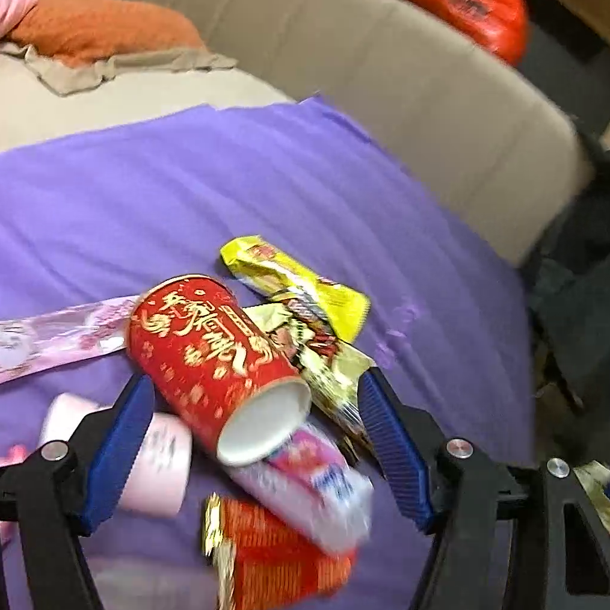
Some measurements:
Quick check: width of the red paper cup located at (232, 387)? 0.053 m
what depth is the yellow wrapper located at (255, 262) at 0.279 m
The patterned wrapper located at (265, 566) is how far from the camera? 0.139 m
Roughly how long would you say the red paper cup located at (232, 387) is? 0.100 m
